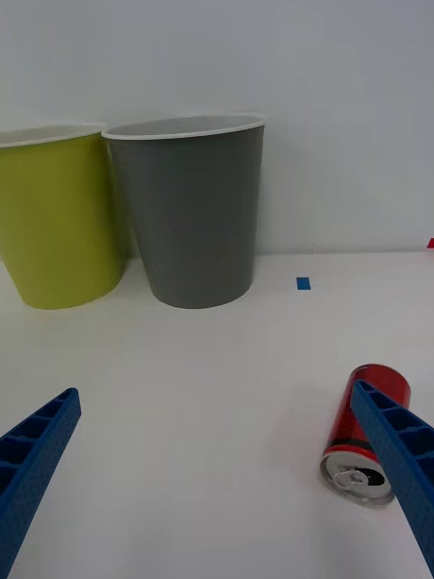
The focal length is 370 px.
From where the picture was taken, the light green bin at (51, 216) is about 18.1 inches away.
From where the picture was taken, pixel (300, 71) is about 20.0 inches away.
Relative to the camera, pixel (213, 127) sits at a depth of 21.4 inches.
Between the gray bin at (191, 212) and pixel (164, 456), the distance is 10.2 inches.
The picture puts the gray bin at (191, 212) at a depth of 16.9 inches.
The estimated depth of pixel (262, 464) from the camera is 12.0 inches.
The picture puts pixel (199, 403) at a depth of 14.3 inches.
The distance from the camera to pixel (279, 337) comes out to 17.6 inches.
